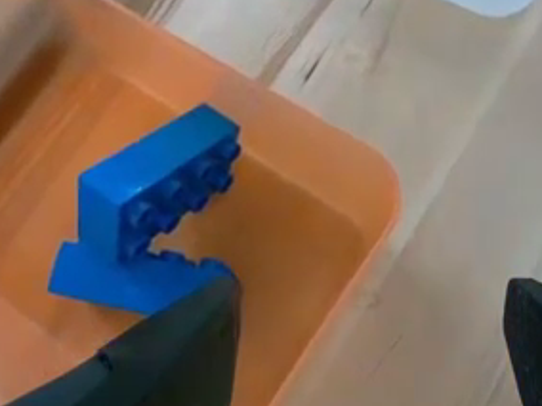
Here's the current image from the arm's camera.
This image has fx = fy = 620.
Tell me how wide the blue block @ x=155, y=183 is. 3.1 centimeters
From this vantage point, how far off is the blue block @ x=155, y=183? 20.9 centimeters
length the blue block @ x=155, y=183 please 6.6 centimeters
